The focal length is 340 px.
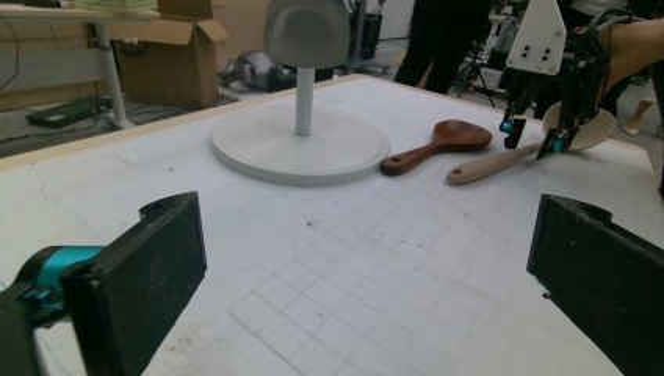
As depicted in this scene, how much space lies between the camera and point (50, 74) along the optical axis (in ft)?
4.941

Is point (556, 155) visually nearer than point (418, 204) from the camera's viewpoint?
No

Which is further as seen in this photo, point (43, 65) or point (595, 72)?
point (43, 65)

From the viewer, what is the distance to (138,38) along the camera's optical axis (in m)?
1.900

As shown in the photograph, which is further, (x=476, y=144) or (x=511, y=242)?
(x=476, y=144)

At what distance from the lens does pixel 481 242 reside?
280 millimetres

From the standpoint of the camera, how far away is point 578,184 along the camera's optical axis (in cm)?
39.6

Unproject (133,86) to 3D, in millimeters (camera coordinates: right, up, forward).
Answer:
(-1265, 643, 2154)

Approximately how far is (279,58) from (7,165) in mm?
267

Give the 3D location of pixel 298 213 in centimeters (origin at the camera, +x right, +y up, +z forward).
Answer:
(-2.9, -2.2, 28.9)

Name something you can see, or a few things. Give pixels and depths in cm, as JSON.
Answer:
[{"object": "spatula", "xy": [501, 162], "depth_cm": 39.1}, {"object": "dark spoon", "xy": [437, 143], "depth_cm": 41.7}]

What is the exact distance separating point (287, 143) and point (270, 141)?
1.9cm

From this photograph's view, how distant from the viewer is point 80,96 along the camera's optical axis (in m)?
2.054

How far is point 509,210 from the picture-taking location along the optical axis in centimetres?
32.6

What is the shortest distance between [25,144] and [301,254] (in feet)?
6.529

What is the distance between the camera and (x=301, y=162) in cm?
34.4

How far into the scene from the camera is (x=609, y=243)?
67 mm

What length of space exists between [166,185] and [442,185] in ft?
0.881
